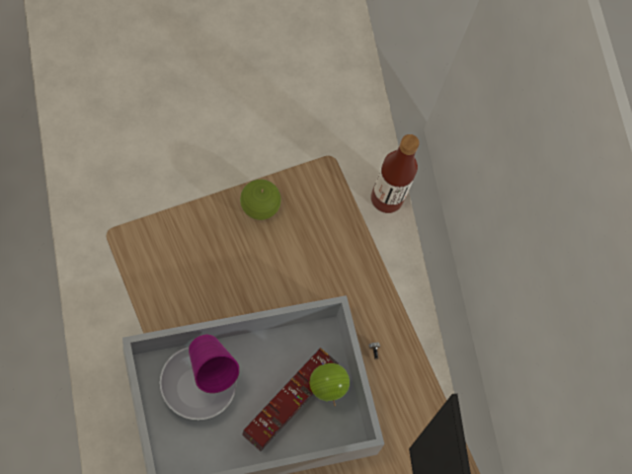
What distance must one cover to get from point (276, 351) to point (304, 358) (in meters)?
0.049

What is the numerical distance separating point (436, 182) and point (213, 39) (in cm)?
110.3

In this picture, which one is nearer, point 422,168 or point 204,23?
point 204,23

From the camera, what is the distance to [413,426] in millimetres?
2313

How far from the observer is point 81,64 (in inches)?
98.16

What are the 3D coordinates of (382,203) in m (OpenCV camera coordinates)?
(0.118, -0.059, 2.424)

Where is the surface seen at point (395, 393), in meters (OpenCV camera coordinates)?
(0.135, 0.266, 2.330)

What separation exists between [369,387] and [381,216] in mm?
349

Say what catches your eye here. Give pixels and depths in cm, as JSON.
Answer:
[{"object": "bottle", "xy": [396, 176], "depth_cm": 231.9}, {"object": "cup", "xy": [212, 364], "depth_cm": 226.3}]

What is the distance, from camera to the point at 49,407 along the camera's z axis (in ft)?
10.420

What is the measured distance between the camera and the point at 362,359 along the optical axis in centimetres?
226.7

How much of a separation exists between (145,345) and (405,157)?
0.531 metres

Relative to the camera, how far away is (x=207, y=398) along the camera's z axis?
2282 millimetres

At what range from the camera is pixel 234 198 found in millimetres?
2429

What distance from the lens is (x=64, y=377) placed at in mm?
3206

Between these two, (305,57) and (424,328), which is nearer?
(424,328)

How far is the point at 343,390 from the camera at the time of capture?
2.231 m

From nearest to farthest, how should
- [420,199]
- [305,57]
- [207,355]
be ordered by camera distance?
[207,355]
[305,57]
[420,199]
